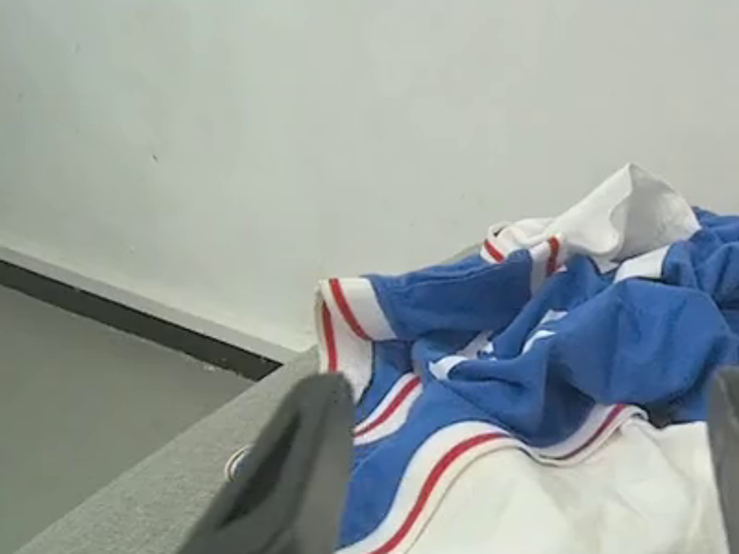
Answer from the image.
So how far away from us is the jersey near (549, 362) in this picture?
352 mm

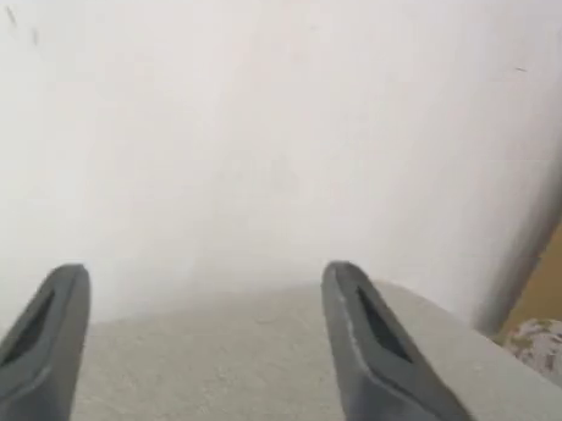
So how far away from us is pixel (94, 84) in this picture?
469 mm

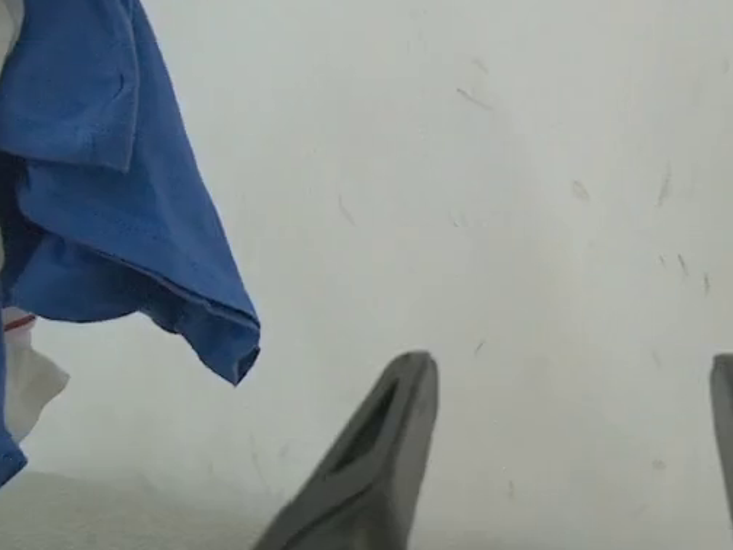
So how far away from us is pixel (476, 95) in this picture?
539 mm

